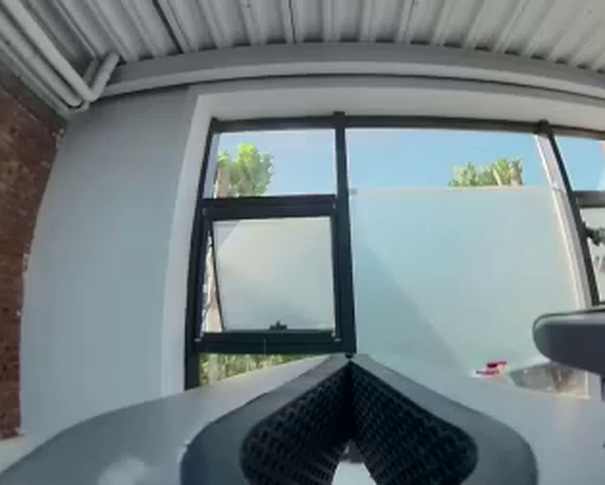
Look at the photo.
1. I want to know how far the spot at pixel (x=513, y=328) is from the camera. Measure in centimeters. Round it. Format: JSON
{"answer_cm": 153}
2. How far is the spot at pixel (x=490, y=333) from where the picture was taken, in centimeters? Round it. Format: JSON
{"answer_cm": 155}
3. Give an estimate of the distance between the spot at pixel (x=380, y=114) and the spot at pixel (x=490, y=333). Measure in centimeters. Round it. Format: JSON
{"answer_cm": 166}
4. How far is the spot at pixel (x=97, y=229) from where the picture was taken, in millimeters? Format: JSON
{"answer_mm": 1574}
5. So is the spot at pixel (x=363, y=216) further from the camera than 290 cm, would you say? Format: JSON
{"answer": false}
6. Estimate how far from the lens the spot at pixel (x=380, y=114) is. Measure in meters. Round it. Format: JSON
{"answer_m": 1.91}
